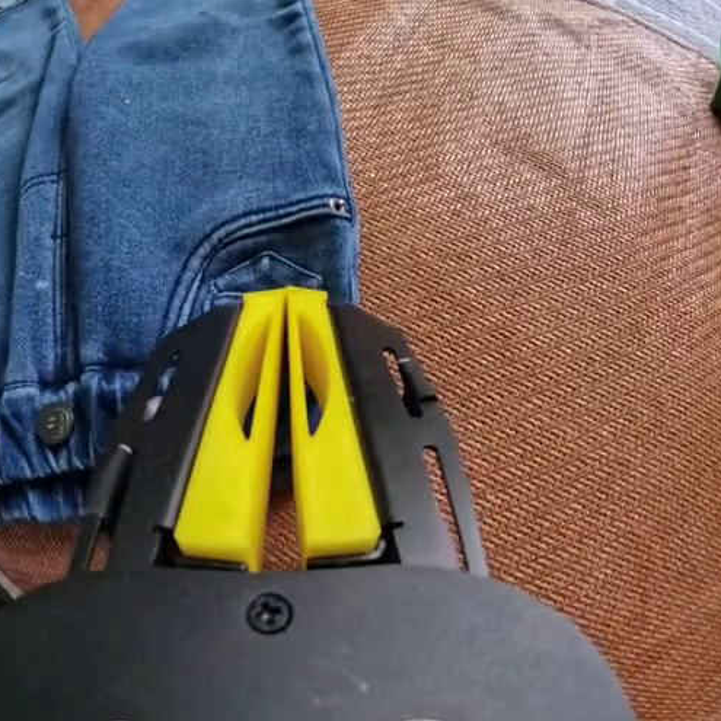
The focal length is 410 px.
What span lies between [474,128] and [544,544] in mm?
353

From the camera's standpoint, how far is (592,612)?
0.234 metres

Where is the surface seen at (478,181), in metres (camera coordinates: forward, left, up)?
(0.331, -0.107, 0.152)

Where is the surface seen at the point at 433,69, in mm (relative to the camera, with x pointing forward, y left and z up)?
(373, -90, 310)

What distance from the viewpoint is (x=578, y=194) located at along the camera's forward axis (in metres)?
0.326

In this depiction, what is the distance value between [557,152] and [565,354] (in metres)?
0.198

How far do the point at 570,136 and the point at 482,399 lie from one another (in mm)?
281

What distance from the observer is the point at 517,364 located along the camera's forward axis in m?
0.290

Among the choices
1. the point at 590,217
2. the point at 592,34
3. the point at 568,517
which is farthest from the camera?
the point at 592,34

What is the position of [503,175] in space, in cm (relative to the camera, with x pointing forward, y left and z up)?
(33.3, -13.2, 15.9)

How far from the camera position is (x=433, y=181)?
1.084 ft

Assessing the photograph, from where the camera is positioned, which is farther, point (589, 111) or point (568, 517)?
point (589, 111)

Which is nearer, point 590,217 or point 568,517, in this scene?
point 568,517

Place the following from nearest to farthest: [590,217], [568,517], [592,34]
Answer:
1. [568,517]
2. [590,217]
3. [592,34]

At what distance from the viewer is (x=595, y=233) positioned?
0.313 metres

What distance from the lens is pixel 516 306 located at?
0.991 feet

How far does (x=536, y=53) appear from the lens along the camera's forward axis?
1.260 feet

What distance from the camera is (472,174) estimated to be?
0.333 metres

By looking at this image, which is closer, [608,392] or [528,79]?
[608,392]

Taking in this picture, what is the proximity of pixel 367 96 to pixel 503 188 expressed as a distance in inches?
6.51

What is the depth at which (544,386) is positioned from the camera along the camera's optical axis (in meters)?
0.285

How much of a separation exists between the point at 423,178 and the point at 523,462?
0.239m

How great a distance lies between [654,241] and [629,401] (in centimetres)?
15.0
